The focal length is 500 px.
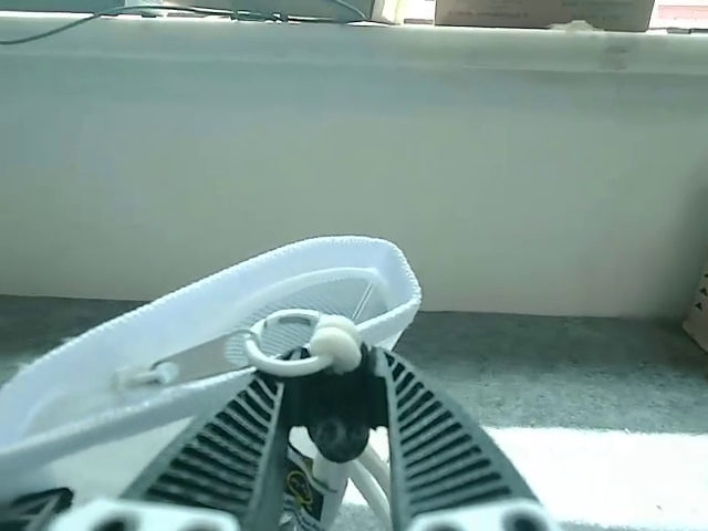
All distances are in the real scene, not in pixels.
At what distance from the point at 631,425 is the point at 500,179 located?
9.00 inches

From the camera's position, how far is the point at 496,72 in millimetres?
415

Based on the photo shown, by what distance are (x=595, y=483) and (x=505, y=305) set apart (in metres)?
0.22

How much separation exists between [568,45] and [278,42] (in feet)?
0.73

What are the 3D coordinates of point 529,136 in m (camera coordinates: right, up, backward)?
(0.143, 0.114, -0.441)

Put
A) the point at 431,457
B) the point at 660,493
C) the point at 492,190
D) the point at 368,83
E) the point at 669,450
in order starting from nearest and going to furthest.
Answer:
the point at 431,457 → the point at 660,493 → the point at 669,450 → the point at 368,83 → the point at 492,190

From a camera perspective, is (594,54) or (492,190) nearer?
(594,54)

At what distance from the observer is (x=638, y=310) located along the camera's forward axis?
521 mm

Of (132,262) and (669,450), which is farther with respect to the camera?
(132,262)

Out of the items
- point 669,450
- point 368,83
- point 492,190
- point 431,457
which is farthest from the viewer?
point 492,190

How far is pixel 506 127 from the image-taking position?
437 millimetres

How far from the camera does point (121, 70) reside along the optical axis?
41.1cm

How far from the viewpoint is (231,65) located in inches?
16.15

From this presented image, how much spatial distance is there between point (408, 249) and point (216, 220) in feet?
0.62

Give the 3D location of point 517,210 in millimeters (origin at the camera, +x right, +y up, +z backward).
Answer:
(142, 52, -473)

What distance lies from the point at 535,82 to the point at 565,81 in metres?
0.03

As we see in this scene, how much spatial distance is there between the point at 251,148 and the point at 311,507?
1.187 ft

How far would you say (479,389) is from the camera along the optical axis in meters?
0.41

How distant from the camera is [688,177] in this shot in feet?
1.50

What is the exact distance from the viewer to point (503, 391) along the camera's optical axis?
40.9 cm

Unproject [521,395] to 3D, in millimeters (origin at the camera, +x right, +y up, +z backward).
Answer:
(125, -105, -403)

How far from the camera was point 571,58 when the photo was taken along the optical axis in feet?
1.27

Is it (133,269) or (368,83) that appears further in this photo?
(133,269)
